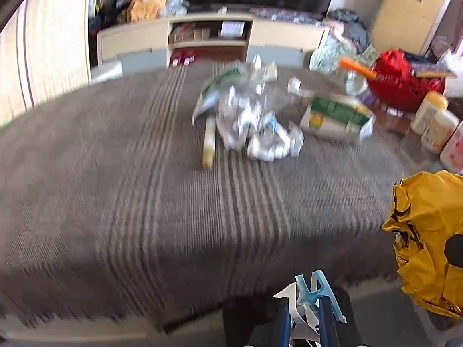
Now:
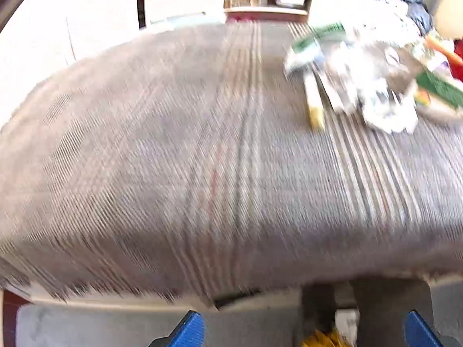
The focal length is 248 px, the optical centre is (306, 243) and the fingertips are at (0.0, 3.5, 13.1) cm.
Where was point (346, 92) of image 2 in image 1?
[235, 131]
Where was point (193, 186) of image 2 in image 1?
[114, 225]
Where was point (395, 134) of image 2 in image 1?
[278, 160]
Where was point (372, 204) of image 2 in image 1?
[244, 225]
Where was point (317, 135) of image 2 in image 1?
[206, 173]
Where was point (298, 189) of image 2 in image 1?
[184, 221]
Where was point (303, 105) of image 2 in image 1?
[201, 148]
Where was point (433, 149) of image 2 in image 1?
[319, 167]
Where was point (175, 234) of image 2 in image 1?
[103, 262]
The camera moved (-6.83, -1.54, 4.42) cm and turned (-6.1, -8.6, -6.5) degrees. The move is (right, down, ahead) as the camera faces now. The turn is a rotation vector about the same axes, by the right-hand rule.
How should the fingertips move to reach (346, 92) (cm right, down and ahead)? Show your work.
In image 1: (235, 131)
Lens distortion: too large to triangulate
Estimated depth: about 21.3 cm
Right of the camera: about 4.1 cm
Down from the camera: about -15.1 cm
From the fingertips = (right, down, depth) - fingertips = (4.1, -15.1, 21.3) - (0.0, 3.5, 13.1) = (4.1, -18.6, 8.2) cm
Between the fingers? no
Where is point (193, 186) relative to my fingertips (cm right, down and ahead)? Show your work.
In image 1: (114, 225)
Lens distortion: too large to triangulate
Estimated depth: about 15.5 cm
Right of the camera: about -7.7 cm
Down from the camera: about -3.9 cm
From the fingertips = (right, down, depth) - fingertips = (-7.7, -3.9, 15.5) - (0.0, 3.5, 13.1) = (-7.7, -7.4, 2.4) cm
Between the fingers? no
